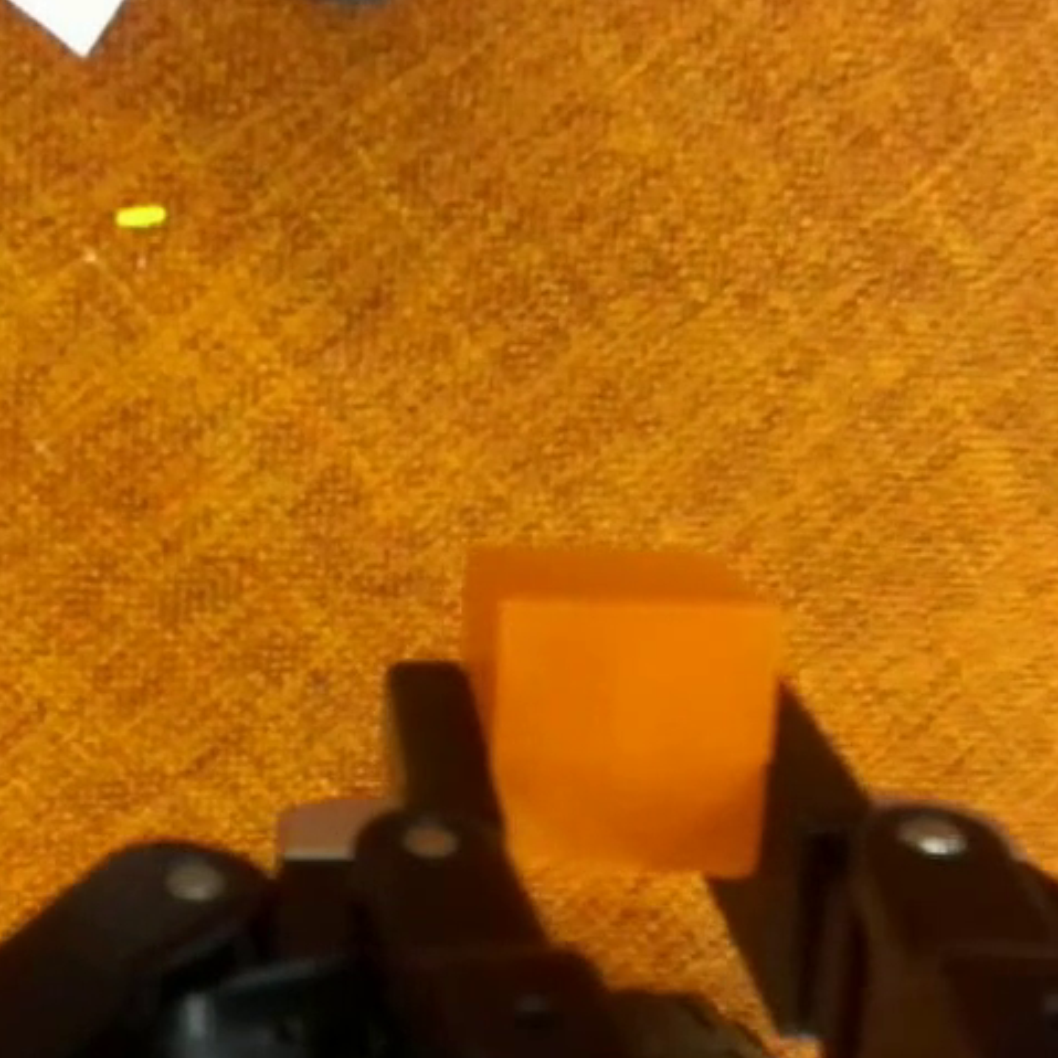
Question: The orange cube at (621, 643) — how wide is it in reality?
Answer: 1.1 inches.

